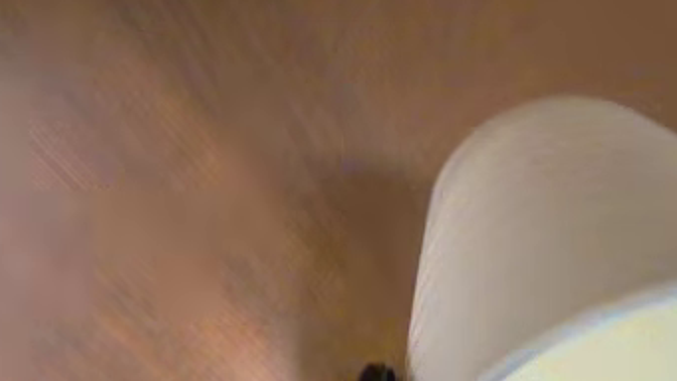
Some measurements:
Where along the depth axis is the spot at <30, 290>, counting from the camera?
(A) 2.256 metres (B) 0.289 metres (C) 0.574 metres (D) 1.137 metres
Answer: B
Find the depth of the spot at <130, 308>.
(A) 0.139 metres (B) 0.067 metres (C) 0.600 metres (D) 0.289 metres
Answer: D
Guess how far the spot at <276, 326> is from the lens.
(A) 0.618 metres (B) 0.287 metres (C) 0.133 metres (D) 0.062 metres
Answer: B
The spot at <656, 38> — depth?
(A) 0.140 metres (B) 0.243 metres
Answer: B
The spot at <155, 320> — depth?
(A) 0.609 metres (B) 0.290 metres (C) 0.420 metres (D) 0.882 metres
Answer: B
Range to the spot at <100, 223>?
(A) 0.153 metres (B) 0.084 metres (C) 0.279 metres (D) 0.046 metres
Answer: C
